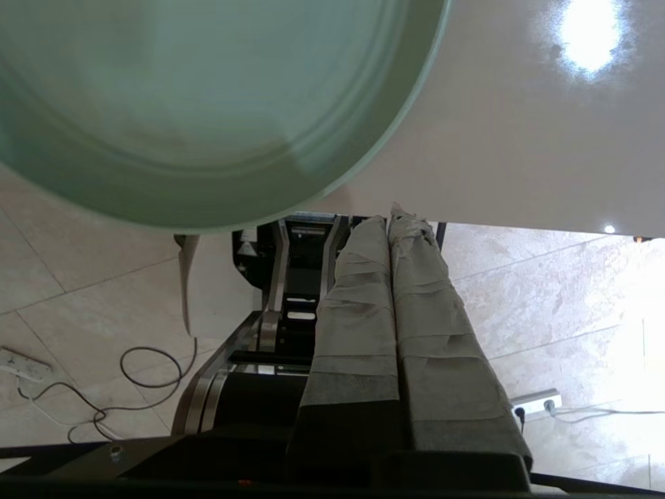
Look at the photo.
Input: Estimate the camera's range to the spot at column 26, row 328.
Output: The spot at column 26, row 328 sits about 1.490 meters away.
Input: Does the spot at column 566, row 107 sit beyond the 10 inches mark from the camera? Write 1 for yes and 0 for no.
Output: 0
